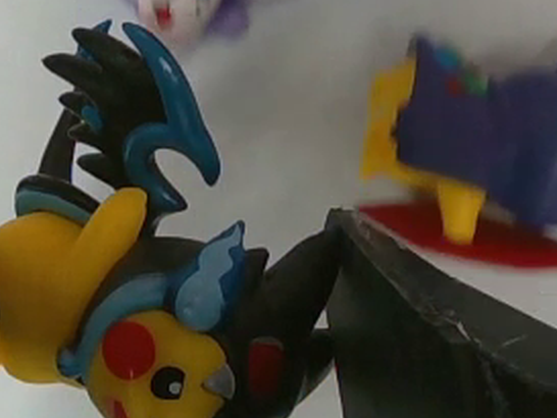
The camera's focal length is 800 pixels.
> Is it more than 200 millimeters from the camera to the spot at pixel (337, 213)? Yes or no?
No.
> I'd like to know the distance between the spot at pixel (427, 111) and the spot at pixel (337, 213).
35 millimeters.
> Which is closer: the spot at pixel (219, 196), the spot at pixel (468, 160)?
The spot at pixel (468, 160).
